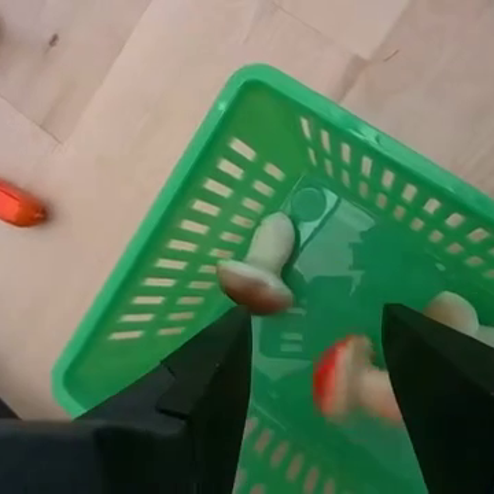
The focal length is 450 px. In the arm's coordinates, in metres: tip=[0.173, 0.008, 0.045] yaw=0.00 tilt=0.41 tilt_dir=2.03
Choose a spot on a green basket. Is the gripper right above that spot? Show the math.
Green basket: at (408, 238)
Spot straight below the gripper: (330, 305)
Offset right in the image ~ 0.028 m
Offset up in the image ~ 0.025 m
Image right, in the arm's axes = (cos(yaw), sin(yaw)) = (cos(0.00), sin(0.00)) = (1.000, 0.000)
Image up, in the arm's axes = (-sin(yaw), cos(yaw)) = (0.000, 1.000)
Move = offset right * image right + offset up * image up = 0.028 * (1.000, 0.000) + 0.025 * (0.000, 1.000) = (0.028, 0.025) m
Goal = tip + move = (0.173, 0.008) + (0.028, 0.025) = (0.201, 0.033) m
Length of the move = sqrt(0.028**2 + 0.025**2) = 0.038 m
Lined up (within 0.02 m)? 0.038 >= 0.02, so no
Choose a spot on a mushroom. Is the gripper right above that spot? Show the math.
Mushroom: at (249, 276)
Spot straight below the gripper: (330, 305)
Offset right in the image ~ -0.024 m
Offset up in the image ~ 0.012 m
Image right, in the arm's axes = (cos(yaw), sin(yaw)) = (cos(0.00), sin(0.00)) = (1.000, 0.000)
Image up, in the arm's axes = (-sin(yaw), cos(yaw)) = (0.000, 1.000)
Move = offset right * image right + offset up * image up = -0.024 * (1.000, 0.000) + 0.012 * (0.000, 1.000) = (-0.024, 0.012) m
Goal = tip + move = (0.173, 0.008) + (-0.024, 0.012) = (0.149, 0.020) m
Length of the move = sqrt((-0.024)**2 + 0.012**2) = 0.027 m
Lined up (within 0.02 m)? 0.027 >= 0.02, so no
